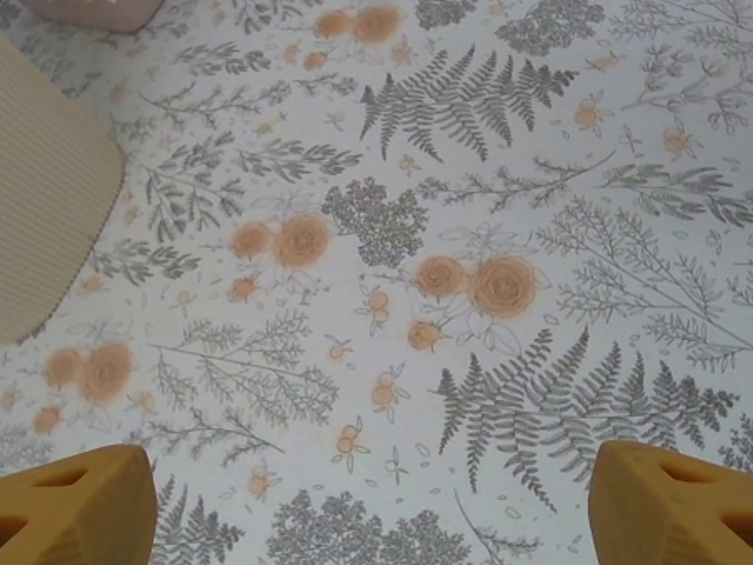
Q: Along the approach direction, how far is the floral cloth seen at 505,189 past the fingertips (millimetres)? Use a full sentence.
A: The remaining forward travel before the fingers are even with the floral cloth seen at 505,189 is 332 mm.
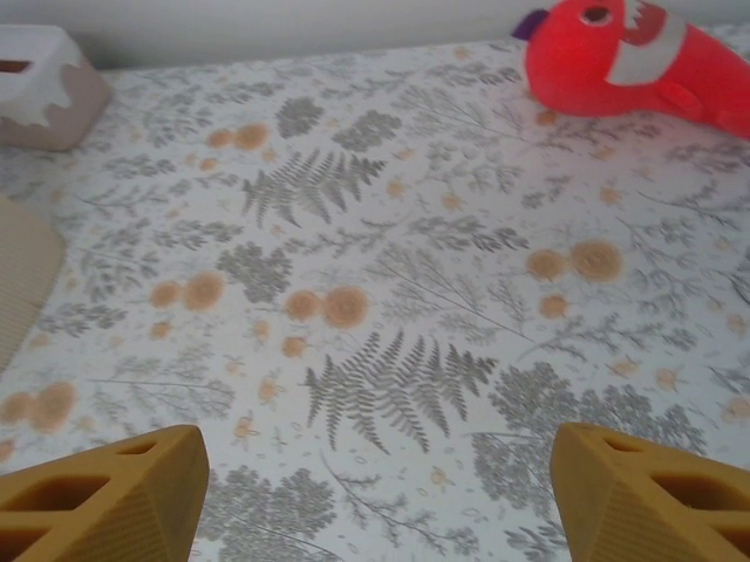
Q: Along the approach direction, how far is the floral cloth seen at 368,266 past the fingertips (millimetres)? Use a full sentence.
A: The remaining forward travel before the fingers are even with the floral cloth seen at 368,266 is 318 mm.
